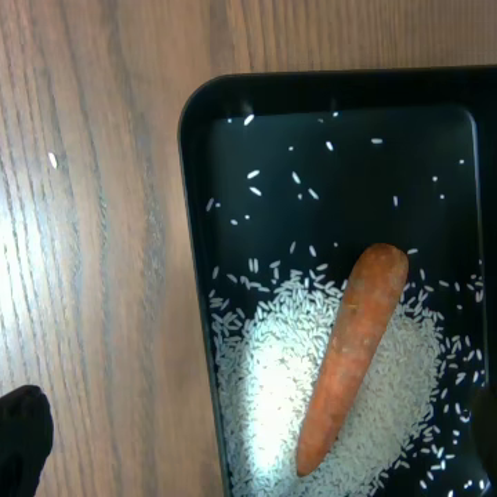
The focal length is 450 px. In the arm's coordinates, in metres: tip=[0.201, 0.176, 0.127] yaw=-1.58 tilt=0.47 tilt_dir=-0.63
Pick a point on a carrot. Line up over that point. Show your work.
Carrot: at (378, 276)
Going straight down, the gripper lands at: (177, 293)
Error right in the image ~ 0.095 m
Error up in the image ~ 0.010 m
Image right, in the arm's axes = (cos(yaw), sin(yaw)) = (cos(-1.58), sin(-1.58)) = (-0.009, -1.000)
Image up, in the arm's axes = (-sin(yaw), cos(yaw)) = (1.000, -0.009)
Move = error right * image right + error up * image up = 0.095 * (-0.009, -1.000) + 0.010 * (1.000, -0.009) = (0.009, -0.095) m
Target = tip + move = (0.201, 0.176) + (0.009, -0.095) = (0.210, 0.081) m
Length of the move = sqrt(0.009**2 + (-0.095)**2) = 0.095 m
Lined up to begin with (within 0.02 m)? 0.095 >= 0.02, so no
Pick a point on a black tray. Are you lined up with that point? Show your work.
Black tray: at (457, 119)
Going straight down, the gripper lands at: (177, 293)
Error right in the image ~ 0.158 m
Error up in the image ~ 0.095 m
Image right, in the arm's axes = (cos(yaw), sin(yaw)) = (cos(-1.58), sin(-1.58)) = (-0.009, -1.000)
Image up, in the arm's axes = (-sin(yaw), cos(yaw)) = (1.000, -0.009)
Move = error right * image right + error up * image up = 0.158 * (-0.009, -1.000) + 0.095 * (1.000, -0.009) = (0.094, -0.159) m
Target = tip + move = (0.201, 0.176) + (0.094, -0.159) = (0.295, 0.017) m
Length of the move = sqrt(0.094**2 + (-0.159)**2) = 0.185 m
Lined up (within 0.02 m)? 0.185 >= 0.02, so no
